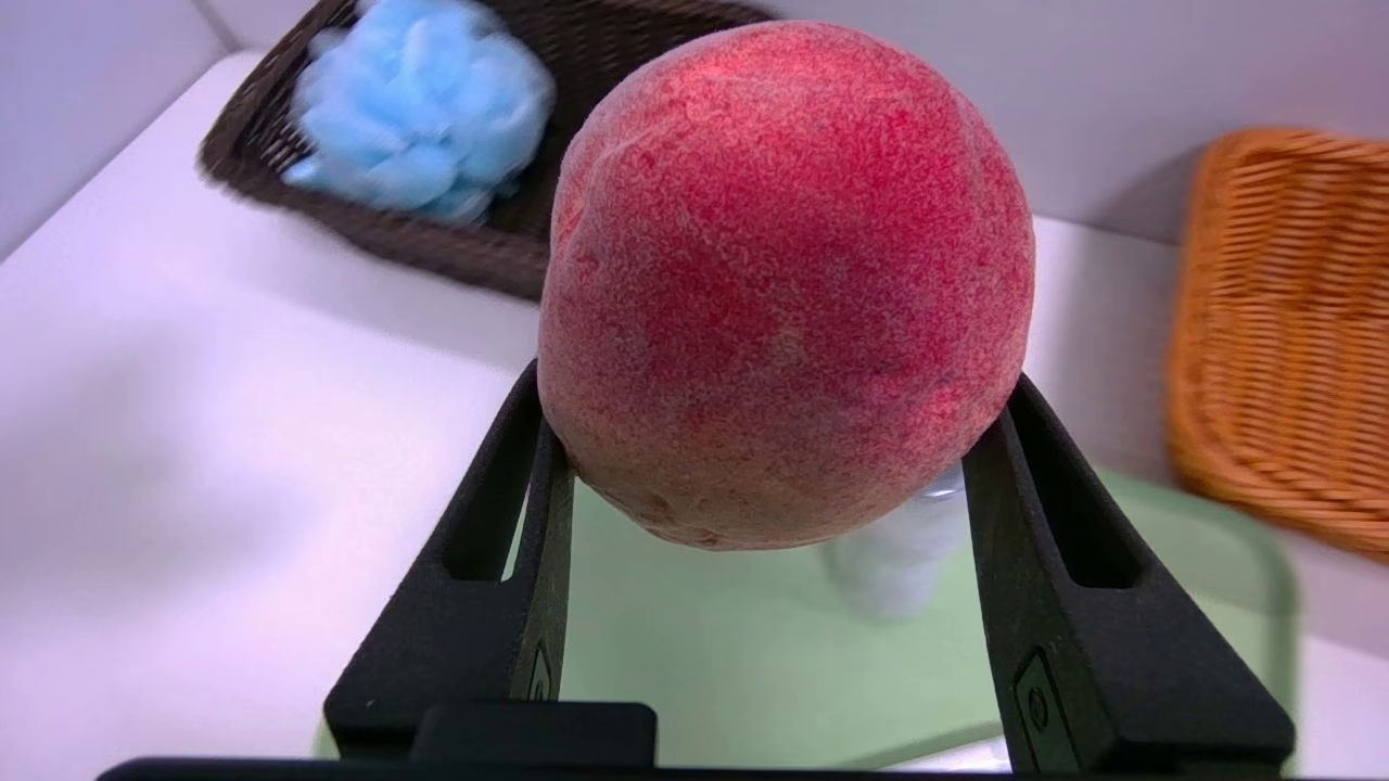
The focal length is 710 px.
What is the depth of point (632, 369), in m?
0.086
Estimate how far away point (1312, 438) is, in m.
0.334
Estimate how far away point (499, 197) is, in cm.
45.3
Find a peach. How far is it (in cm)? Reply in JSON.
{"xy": [788, 296], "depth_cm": 7.8}
